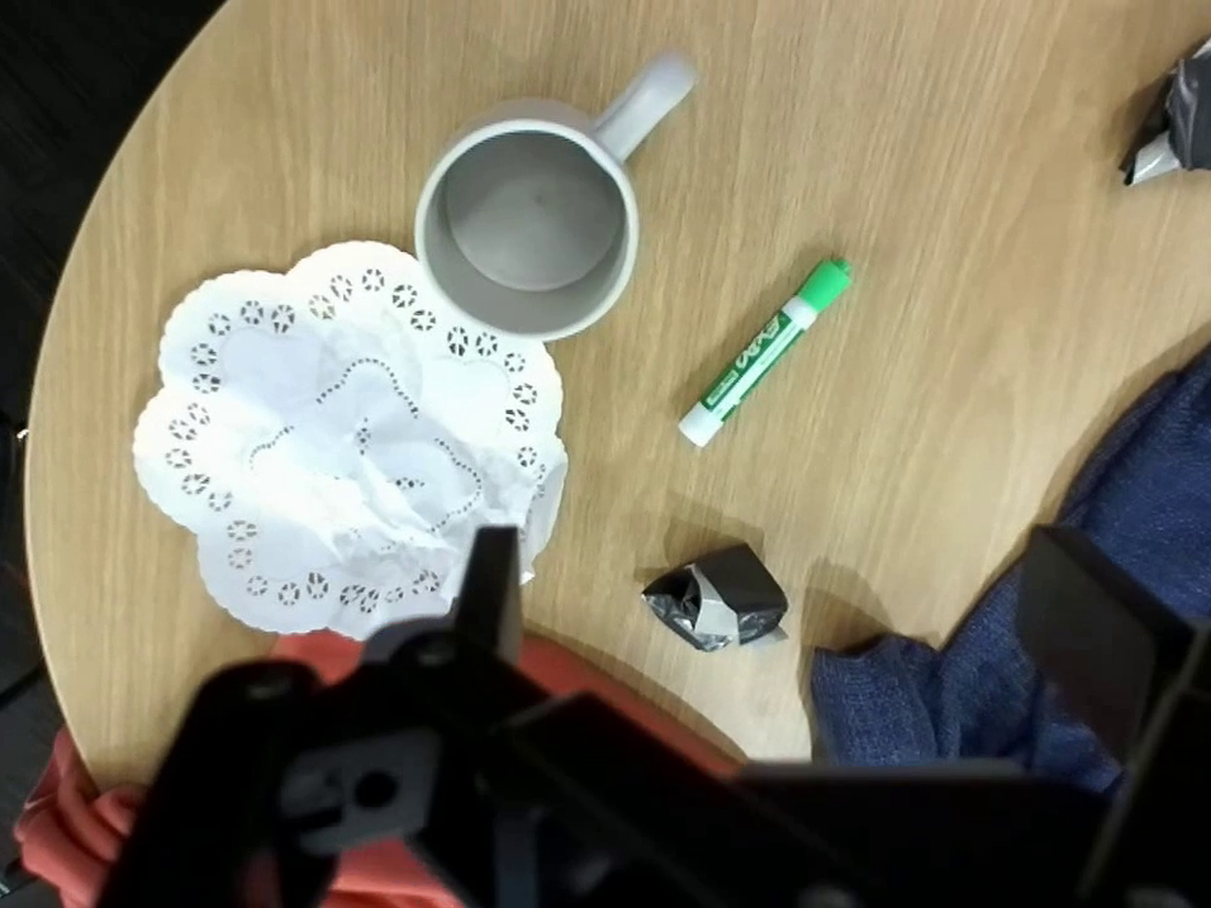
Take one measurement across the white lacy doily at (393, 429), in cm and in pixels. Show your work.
Real size ≈ 23.5 cm
Edges: (148, 496), (560, 384)
Size in the image = √((560 - 148)² + (496 - 384)²) = 427 px
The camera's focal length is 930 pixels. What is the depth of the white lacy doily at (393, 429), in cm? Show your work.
Depth = focal length · real size / size in the image = 930 · 23.5 / 427 = 51.2 cm
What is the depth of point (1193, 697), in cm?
10.0
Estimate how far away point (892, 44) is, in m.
0.433
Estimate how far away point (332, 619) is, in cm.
52.4
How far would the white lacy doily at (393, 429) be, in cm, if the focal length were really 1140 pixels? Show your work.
Depth = focal length · real size / size in the image = 1140 · 23.5 / 427 = 62.7 cm
